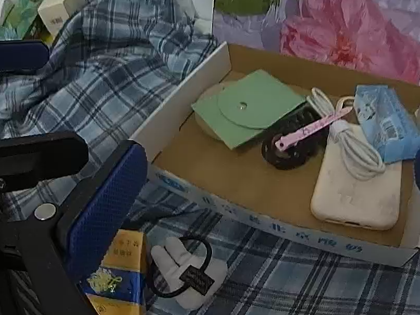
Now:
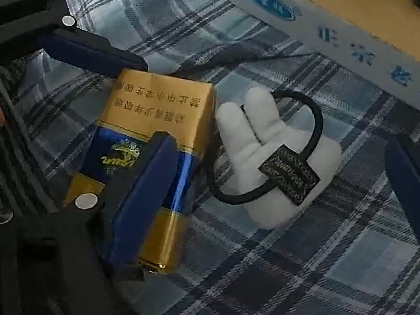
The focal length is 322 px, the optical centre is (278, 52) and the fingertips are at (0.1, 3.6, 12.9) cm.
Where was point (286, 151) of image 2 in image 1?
[192, 268]
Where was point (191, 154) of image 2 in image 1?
[139, 272]
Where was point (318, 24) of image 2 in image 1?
[201, 195]
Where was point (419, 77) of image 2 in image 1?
[264, 220]
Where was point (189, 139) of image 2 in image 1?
[137, 264]
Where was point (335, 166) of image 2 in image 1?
[224, 273]
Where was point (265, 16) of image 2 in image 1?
[170, 188]
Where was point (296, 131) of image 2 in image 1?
[197, 257]
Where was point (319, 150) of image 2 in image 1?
[211, 266]
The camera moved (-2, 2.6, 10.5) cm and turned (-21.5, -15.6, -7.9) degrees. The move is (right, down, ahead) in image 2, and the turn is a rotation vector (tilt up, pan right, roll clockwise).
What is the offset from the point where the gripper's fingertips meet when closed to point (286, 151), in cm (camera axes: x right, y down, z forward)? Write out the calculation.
Match in image 1: (192, 268)
Lens distortion: too large to triangulate
Depth by eye ≈ 11.3 cm
Right of the camera = (x - centre x) · depth / focal length = (286 - 278) · 11.3 / 322 = 0.3 cm
Down from the camera = (y - centre y) · depth / focal length = (151 - 52) · 11.3 / 322 = 3.5 cm
Offset = (right, down, depth) - fingertips = (0.3, 3.5, 11.3) - (0.1, 3.6, 12.9) = (0.2, -0.1, -1.6) cm
Between the fingers? yes
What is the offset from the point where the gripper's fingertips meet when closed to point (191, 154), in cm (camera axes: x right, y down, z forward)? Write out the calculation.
Match in image 1: (139, 272)
Lens distortion: too large to triangulate
Depth by eye ≈ 12.2 cm
Right of the camera ≈ -3.5 cm
Down from the camera ≈ 4.1 cm
Offset = (right, down, depth) - fingertips = (-3.5, 4.1, 12.2) - (0.1, 3.6, 12.9) = (-3.6, 0.5, -0.7) cm
Between the fingers? maybe
